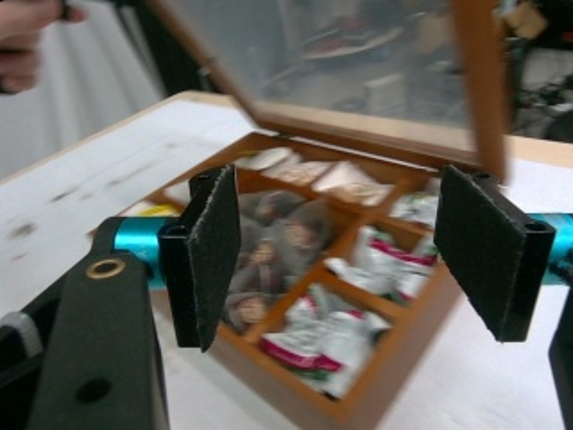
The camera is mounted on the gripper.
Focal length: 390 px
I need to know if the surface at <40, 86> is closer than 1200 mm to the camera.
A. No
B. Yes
A

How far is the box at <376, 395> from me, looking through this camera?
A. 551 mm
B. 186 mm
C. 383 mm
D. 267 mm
B

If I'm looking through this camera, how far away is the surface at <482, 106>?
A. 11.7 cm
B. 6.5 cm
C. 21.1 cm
C

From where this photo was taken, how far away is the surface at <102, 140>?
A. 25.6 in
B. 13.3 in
A

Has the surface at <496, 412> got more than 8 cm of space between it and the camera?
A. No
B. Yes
B

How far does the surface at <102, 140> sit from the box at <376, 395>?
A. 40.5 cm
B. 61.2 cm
B

